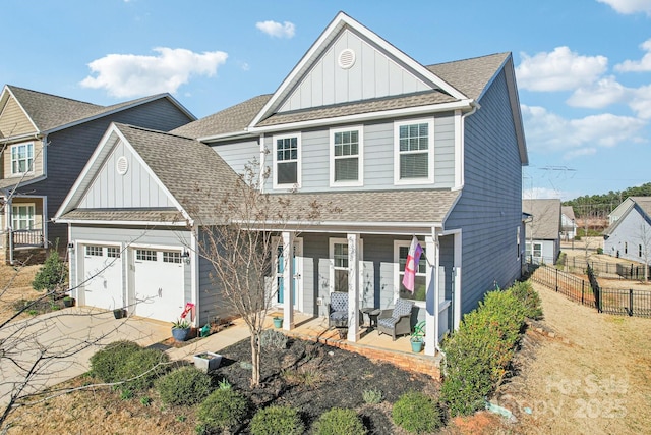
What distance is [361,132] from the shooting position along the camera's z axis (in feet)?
39.1

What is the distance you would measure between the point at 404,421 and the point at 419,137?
24.2ft

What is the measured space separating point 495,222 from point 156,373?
43.5ft

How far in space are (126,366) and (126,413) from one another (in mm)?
1262

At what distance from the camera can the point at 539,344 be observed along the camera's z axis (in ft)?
39.3

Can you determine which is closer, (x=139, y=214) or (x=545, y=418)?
(x=545, y=418)

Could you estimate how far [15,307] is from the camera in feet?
46.1

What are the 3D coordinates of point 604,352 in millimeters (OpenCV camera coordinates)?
(8279, 4011, 11648)

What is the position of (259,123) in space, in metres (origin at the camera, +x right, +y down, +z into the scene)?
(-2.28, -3.25, 13.65)

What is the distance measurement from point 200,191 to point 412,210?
6866 millimetres

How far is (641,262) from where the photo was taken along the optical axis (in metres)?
35.2

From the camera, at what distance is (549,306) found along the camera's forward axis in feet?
56.6

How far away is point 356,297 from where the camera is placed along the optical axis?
1005 cm

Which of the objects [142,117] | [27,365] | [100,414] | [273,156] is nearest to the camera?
[100,414]

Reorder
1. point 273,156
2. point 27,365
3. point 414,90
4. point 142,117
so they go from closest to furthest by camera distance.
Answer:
1. point 27,365
2. point 414,90
3. point 273,156
4. point 142,117

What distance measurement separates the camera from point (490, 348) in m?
8.01

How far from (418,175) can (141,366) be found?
832 cm

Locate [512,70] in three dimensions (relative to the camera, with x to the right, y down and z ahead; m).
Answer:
(7.17, -5.63, 15.09)

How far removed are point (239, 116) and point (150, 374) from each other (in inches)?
454

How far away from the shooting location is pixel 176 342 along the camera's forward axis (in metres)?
10.6

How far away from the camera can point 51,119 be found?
21703 millimetres

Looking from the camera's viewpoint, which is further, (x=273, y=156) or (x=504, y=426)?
(x=273, y=156)

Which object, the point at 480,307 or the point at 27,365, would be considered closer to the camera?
the point at 27,365
